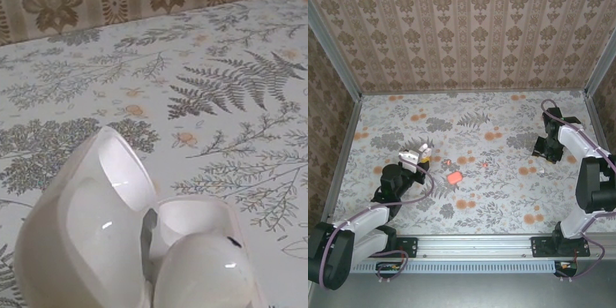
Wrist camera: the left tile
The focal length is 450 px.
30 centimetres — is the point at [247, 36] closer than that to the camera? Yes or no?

No

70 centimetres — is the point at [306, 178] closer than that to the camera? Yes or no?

Yes

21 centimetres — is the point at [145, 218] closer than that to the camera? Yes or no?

Yes

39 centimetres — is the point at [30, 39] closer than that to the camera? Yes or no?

No

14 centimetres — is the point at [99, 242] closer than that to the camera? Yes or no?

Yes

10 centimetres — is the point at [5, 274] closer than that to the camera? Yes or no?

No

